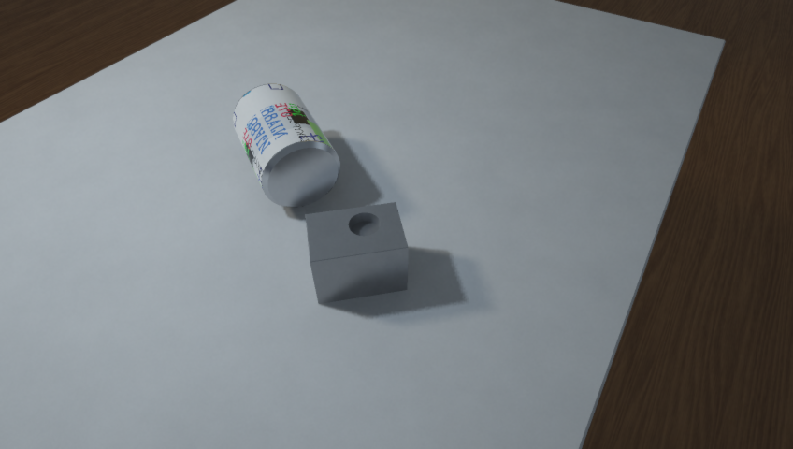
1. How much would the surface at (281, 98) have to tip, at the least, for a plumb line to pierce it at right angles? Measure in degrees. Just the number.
16
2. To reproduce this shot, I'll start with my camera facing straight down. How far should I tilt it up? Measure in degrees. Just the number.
43
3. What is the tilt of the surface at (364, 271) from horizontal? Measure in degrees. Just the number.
90
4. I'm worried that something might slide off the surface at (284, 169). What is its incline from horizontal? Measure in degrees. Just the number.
90
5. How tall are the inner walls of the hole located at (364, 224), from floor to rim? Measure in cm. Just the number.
1.0
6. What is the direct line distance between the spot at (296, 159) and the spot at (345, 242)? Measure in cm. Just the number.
10.2
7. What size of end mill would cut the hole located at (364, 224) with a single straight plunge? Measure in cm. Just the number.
2.5
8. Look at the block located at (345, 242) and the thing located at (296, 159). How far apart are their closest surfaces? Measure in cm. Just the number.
6.0
